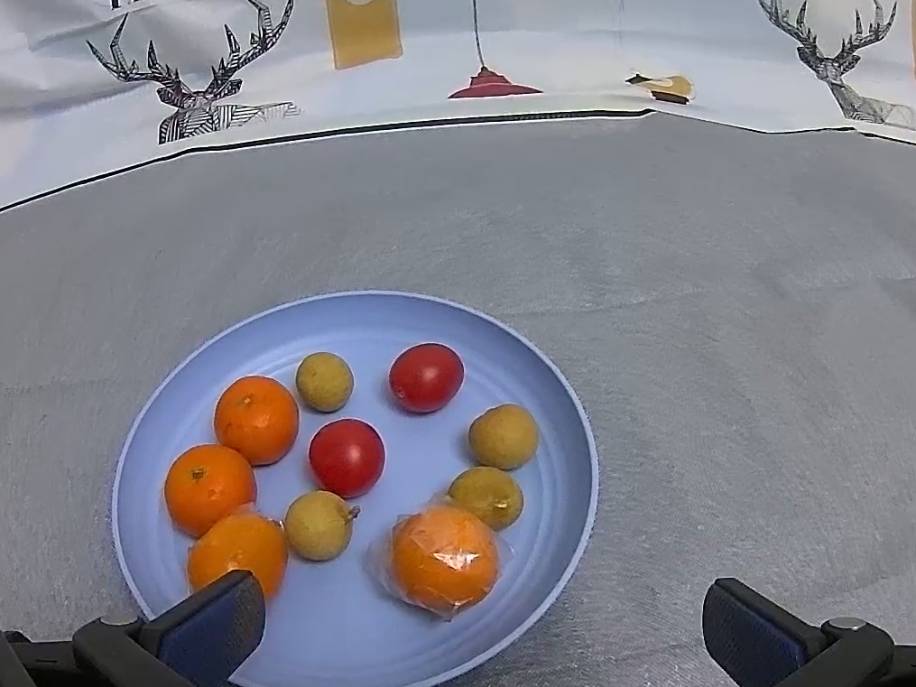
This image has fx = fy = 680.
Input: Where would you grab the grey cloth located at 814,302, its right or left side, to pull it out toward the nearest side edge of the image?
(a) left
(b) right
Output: (b) right
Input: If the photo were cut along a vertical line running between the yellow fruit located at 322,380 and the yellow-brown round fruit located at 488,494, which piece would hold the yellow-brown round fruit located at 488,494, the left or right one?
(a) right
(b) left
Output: (a) right
